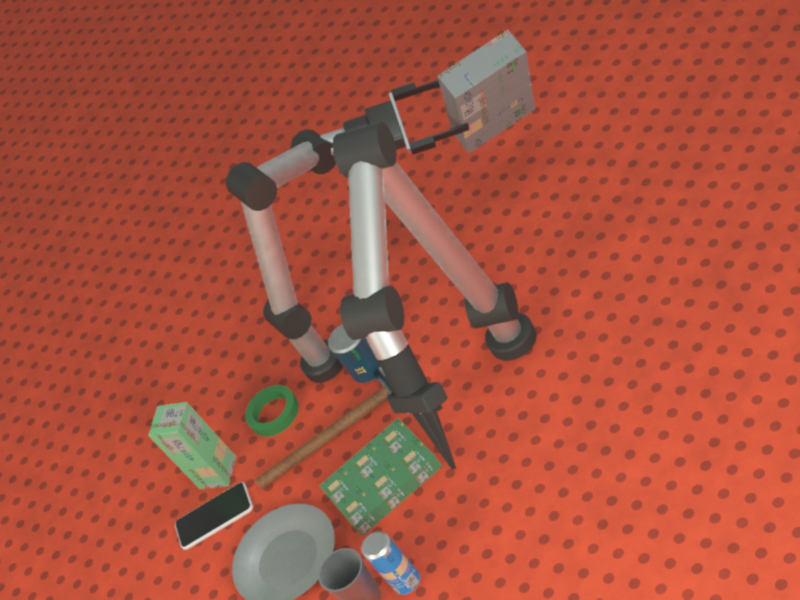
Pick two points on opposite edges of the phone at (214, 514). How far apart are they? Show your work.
Physical size ≈ 16.0 cm
Endpoints: (178, 536), (248, 494)
Size in pixels = √((248 - 178)² + (536 - 494)²) = 82 px
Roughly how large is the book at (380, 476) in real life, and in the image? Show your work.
Physical size ≈ 19.1 cm
Endpoints: (341, 510), (420, 442)
Size in pixels = √((420 - 341)² + (510 - 442)²) = 104 px
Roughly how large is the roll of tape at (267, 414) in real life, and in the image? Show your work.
Physical size ≈ 10.9 cm
Endpoints: (253, 429), (291, 391)
Size in pixels = √((291 - 253)² + (429 - 391)²) = 54 px
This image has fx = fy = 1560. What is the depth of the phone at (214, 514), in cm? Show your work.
Depth = focal length · physical size / size in pixels = 1560 · 16.0 / 82 = 304.4 cm
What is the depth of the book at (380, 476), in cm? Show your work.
Depth = focal length · physical size / size in pixels = 1560 · 19.1 / 104 = 286.5 cm
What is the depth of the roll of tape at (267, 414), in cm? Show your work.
Depth = focal length · physical size / size in pixels = 1560 · 10.9 / 54 = 314.9 cm
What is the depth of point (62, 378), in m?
3.483
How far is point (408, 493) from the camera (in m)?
2.848
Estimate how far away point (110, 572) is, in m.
3.052
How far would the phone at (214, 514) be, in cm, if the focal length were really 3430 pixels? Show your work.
Depth = focal length · physical size / size in pixels = 3430 · 16.0 / 82 = 669.3 cm
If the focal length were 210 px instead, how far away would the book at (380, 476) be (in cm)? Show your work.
Depth = focal length · physical size / size in pixels = 210 · 19.1 / 104 = 38.6 cm
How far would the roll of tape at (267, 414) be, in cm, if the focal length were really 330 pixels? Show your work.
Depth = focal length · physical size / size in pixels = 330 · 10.9 / 54 = 66.6 cm
